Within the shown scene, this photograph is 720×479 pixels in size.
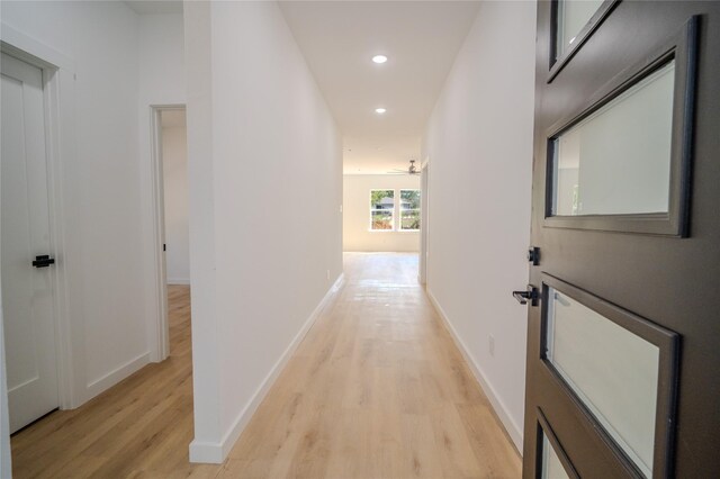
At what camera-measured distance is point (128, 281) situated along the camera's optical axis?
8.82ft

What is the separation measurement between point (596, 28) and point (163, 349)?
338 centimetres

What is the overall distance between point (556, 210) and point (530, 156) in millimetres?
763

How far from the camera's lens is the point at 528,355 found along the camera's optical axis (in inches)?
45.9

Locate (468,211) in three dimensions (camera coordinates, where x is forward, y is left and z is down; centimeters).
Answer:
(283, -89, -23)

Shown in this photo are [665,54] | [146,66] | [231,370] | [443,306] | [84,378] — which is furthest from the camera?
[443,306]

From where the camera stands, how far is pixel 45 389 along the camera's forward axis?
82.4 inches

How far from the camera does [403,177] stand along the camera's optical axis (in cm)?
1193

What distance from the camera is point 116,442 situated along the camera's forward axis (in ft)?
6.05

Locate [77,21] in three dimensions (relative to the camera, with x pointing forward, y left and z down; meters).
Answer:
(2.24, 1.83, -1.41)

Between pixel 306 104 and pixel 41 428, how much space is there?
3.25 metres

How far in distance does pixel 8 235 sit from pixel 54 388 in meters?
0.98

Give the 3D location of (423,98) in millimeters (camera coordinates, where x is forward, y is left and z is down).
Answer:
(4457, -820, -1821)

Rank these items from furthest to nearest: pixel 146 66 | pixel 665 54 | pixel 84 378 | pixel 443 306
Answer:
pixel 443 306
pixel 146 66
pixel 84 378
pixel 665 54

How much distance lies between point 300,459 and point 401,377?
1.08 meters

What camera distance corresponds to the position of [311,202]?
3945 millimetres

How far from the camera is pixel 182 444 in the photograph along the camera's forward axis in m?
1.82

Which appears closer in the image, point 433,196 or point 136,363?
point 136,363

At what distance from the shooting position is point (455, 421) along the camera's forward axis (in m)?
2.02

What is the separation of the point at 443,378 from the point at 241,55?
2.53 metres

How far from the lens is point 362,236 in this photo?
478 inches

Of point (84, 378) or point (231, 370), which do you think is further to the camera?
point (84, 378)

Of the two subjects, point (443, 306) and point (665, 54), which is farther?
point (443, 306)
